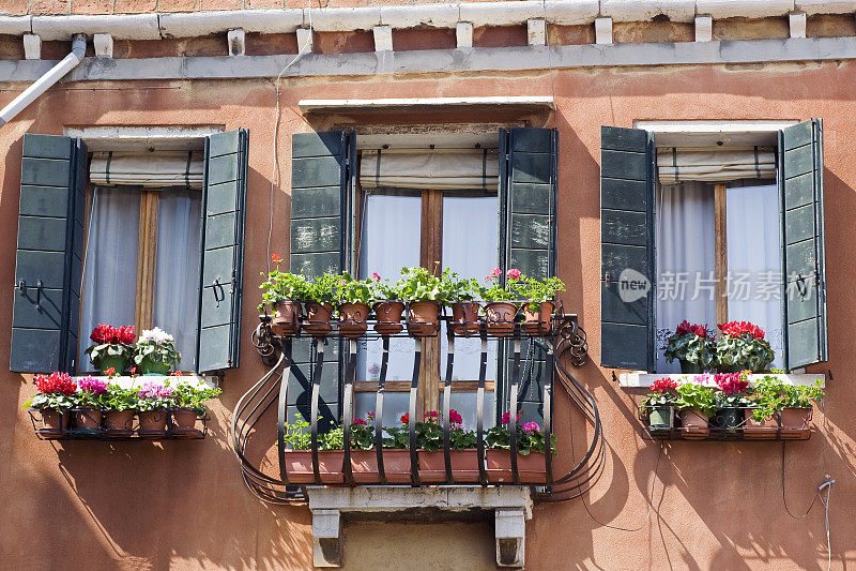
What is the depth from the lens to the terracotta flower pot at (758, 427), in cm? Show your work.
Edge pixels: (743, 427), (778, 427)
Physical size across the view ≈ 21.4 cm
Size in pixels = 778 − 743 = 35 px
Focal length ≈ 1640 px
Depth = focal length × physical size ÷ size in pixels = 1640 × 21.4 ÷ 35 = 1002.7 cm
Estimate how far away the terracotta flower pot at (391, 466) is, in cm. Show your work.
Edge pixels: (351, 465), (410, 465)
Physical size across the view ≈ 35.9 cm
Size in pixels = 410 − 351 = 59 px
Depth = focal length × physical size ÷ size in pixels = 1640 × 35.9 ÷ 59 = 997.9 cm
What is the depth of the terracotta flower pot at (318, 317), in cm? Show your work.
Edge pixels: (316, 302), (316, 336)
Physical size across the view ≈ 21.3 cm
Size in pixels = 336 − 302 = 34 px
Depth = focal length × physical size ÷ size in pixels = 1640 × 21.3 ÷ 34 = 1027.4 cm
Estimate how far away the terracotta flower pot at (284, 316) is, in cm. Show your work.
Edge pixels: (284, 300), (284, 336)
Physical size across the view ≈ 22.2 cm
Size in pixels = 336 − 300 = 36 px
Depth = focal length × physical size ÷ size in pixels = 1640 × 22.2 ÷ 36 = 1011.3 cm
